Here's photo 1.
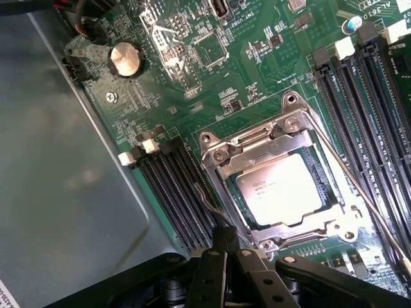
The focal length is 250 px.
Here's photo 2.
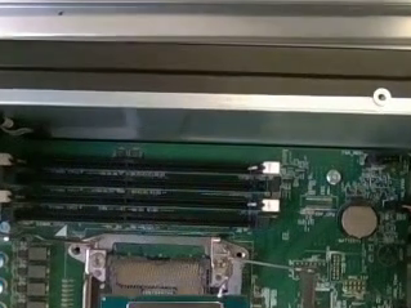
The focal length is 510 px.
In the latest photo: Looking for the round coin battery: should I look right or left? Right.
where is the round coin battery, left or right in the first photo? Left.
